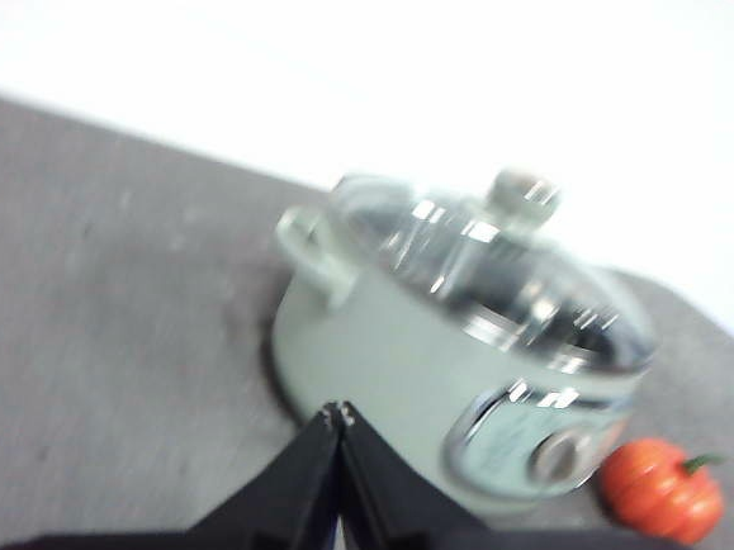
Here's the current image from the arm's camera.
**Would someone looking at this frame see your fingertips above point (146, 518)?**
yes

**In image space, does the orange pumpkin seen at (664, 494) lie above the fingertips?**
no

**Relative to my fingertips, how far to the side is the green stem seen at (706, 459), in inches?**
11.0 inches right

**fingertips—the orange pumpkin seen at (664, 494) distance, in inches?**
about 15.2 inches

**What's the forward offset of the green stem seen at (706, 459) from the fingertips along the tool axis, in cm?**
about 25.4 centimeters

